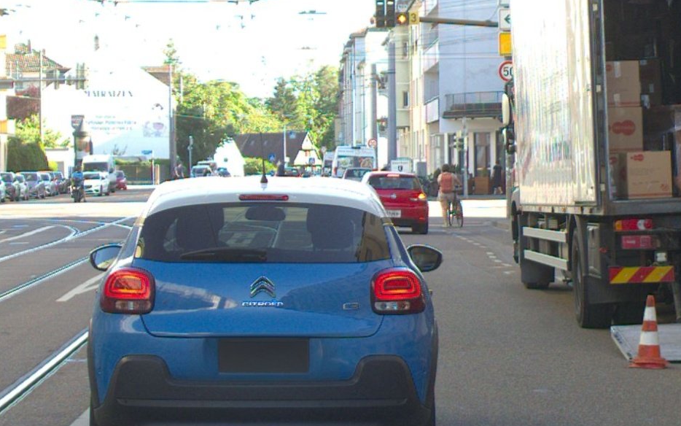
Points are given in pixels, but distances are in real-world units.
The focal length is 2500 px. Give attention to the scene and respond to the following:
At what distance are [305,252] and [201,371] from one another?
73 centimetres

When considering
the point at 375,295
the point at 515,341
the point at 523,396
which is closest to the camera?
the point at 375,295

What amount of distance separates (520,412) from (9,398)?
11.3ft

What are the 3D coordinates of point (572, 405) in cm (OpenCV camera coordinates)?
(152, 125, 1640)

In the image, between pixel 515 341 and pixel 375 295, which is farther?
pixel 515 341

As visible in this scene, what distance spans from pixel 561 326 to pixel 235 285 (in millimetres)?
13240

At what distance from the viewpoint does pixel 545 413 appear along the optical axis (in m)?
15.7

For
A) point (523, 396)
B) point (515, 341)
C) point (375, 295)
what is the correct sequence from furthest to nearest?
1. point (515, 341)
2. point (523, 396)
3. point (375, 295)

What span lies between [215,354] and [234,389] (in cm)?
25

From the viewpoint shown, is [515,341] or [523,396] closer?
[523,396]

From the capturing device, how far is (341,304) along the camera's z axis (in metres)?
11.5

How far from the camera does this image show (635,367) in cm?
1962

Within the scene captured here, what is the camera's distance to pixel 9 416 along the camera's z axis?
51.0 feet

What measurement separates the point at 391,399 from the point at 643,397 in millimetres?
5761

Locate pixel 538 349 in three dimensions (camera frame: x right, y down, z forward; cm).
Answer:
(171, 117, 2161)

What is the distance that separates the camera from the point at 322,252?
1154cm

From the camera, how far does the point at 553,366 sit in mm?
19555

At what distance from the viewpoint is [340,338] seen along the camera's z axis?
450 inches

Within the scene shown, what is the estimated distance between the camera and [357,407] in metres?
11.4

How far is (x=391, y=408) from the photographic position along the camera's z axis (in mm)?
11372

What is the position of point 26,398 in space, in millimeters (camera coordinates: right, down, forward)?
(-2079, 1221, 16542)

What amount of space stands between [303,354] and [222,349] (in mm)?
457
